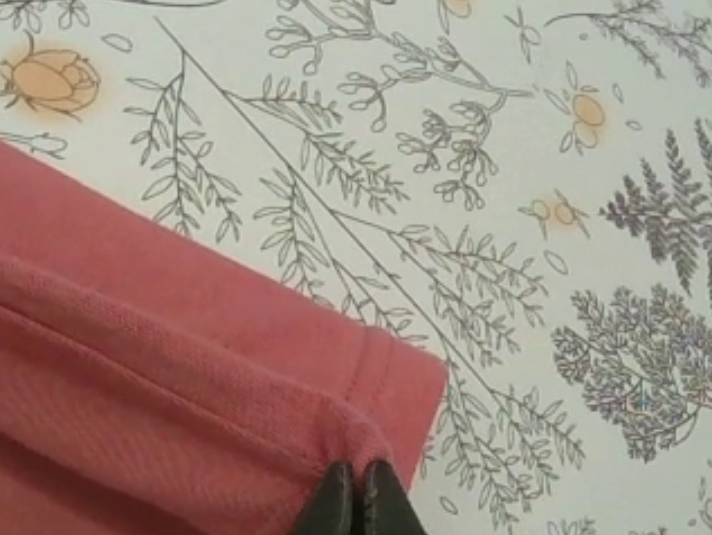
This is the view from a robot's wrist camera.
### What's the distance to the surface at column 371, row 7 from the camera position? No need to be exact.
10 inches

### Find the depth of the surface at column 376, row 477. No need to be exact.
5 inches

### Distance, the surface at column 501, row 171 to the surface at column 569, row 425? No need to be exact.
3 inches

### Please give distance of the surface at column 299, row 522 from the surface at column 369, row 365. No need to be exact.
3 inches

